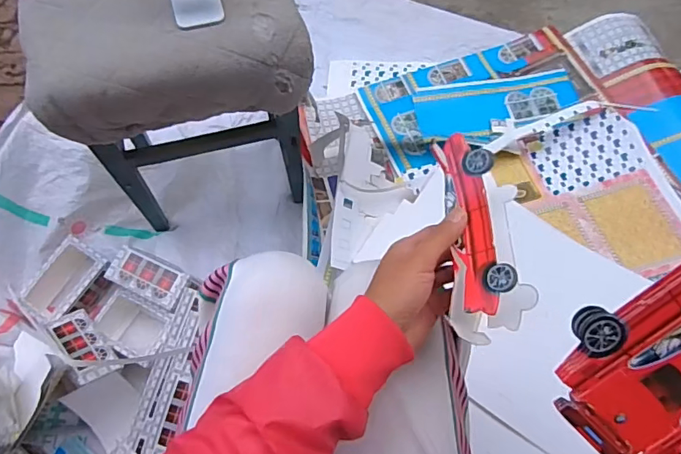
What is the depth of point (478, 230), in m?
0.37
